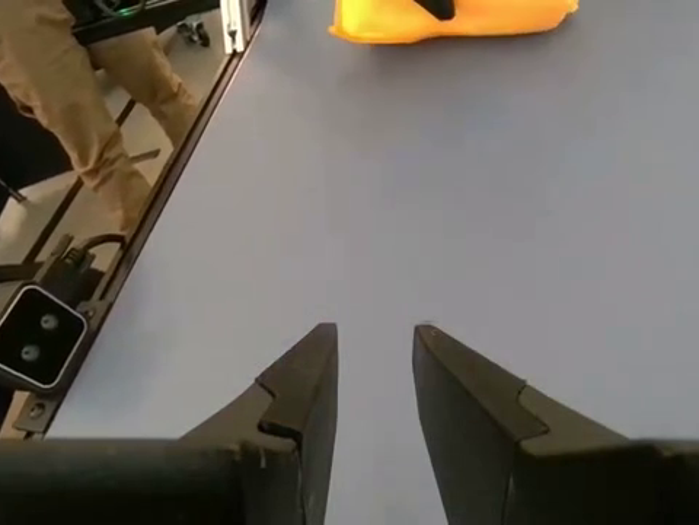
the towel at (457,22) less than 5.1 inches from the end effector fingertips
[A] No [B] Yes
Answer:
[A]
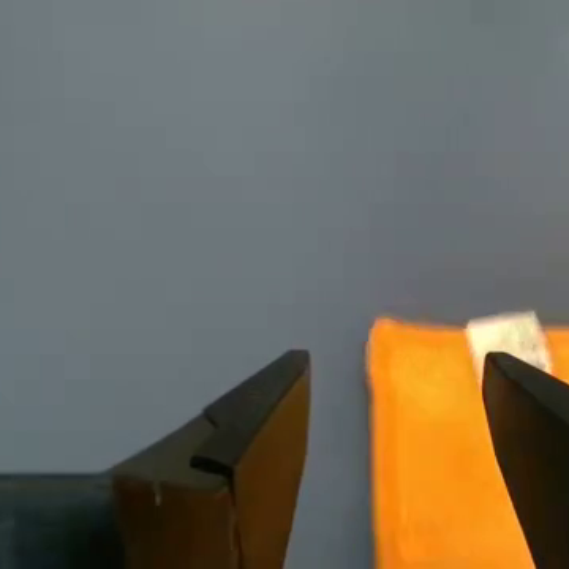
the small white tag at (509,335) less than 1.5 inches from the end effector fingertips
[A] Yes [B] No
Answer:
[B]
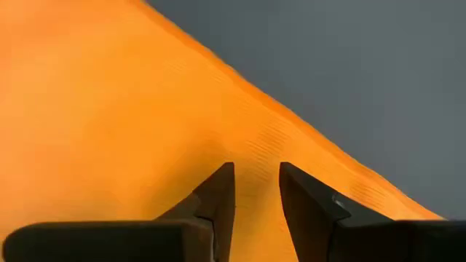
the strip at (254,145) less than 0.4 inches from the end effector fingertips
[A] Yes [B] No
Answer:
[B]
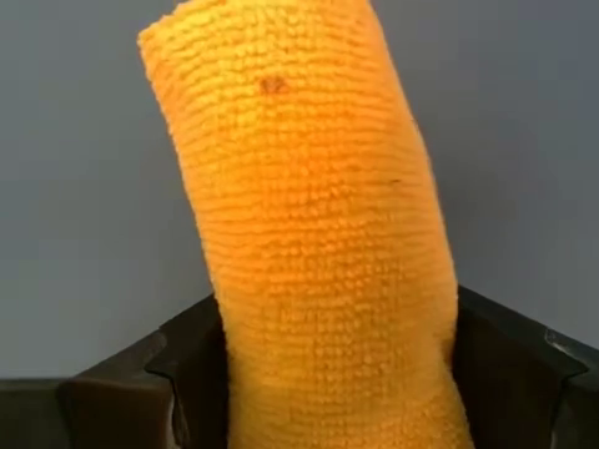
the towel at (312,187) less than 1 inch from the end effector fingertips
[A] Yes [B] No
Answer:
[B]
